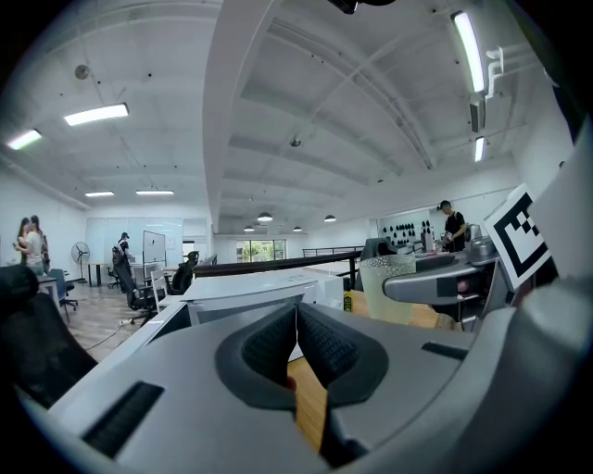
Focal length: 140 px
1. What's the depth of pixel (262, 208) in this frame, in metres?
In this image, the depth of pixel (262, 208) is roughly 6.93 m.
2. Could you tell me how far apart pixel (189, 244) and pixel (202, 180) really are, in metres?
Measured in 3D, the distance from pixel (189, 244) to pixel (202, 180) is 2.76 m.
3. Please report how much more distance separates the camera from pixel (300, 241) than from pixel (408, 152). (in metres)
The extra depth of pixel (300, 241) over pixel (408, 152) is 3.22 m.
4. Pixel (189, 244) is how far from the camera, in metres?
The camera is separated from pixel (189, 244) by 5.20 m.
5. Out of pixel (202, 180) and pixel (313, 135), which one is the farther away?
As for pixel (202, 180) and pixel (313, 135), the farther away is pixel (202, 180).
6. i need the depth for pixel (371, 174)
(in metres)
Relative to the camera, pixel (371, 174) sits at a depth of 5.26 m.
